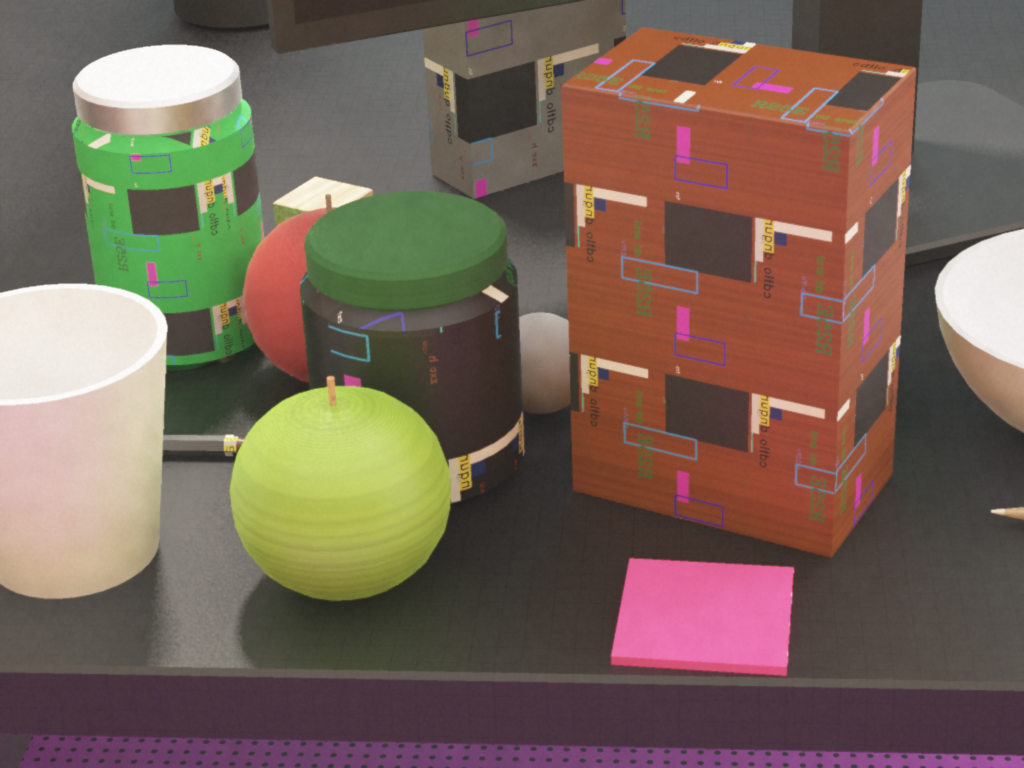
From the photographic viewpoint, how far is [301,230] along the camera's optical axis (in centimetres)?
82.2

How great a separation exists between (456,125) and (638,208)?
0.311 metres

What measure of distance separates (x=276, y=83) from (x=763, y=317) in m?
0.526

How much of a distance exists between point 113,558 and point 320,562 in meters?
0.086

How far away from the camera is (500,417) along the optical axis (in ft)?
2.483

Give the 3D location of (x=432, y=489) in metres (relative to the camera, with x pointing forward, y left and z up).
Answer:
(0.694, 0.027, -0.035)

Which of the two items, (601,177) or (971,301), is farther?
(971,301)

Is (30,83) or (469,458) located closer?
(469,458)

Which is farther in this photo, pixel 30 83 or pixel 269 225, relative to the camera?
pixel 30 83

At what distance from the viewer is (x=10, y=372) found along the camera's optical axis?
0.750m

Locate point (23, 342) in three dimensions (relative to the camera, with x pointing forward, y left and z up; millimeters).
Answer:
(749, 176, 15)

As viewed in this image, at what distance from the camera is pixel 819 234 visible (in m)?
0.671

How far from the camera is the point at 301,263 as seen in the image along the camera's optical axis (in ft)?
2.659

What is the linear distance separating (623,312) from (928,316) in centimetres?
21.1

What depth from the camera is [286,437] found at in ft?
2.256

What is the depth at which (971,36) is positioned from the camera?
1.175 meters

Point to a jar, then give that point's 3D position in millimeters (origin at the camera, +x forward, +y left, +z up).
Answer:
(423, 322), at (723, 31, 21)

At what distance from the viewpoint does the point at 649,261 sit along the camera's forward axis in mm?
709
